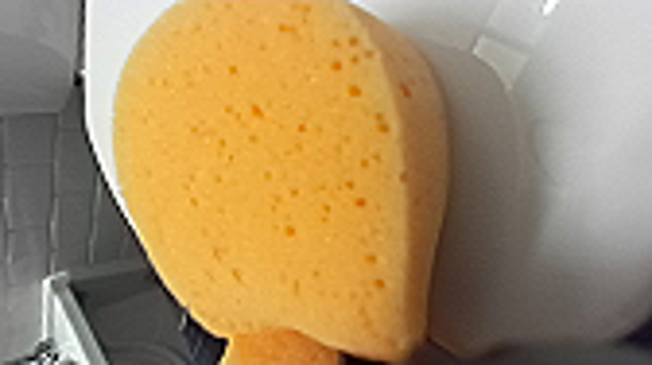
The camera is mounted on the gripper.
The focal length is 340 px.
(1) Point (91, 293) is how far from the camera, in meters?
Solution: Around 0.882 meters.
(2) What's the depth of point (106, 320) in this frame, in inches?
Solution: Point (106, 320) sits about 36.2 inches away.
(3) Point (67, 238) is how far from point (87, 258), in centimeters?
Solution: It's about 8.8 centimeters.
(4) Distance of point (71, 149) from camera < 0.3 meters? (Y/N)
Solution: N.
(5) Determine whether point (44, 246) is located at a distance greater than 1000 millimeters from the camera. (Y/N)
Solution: N.
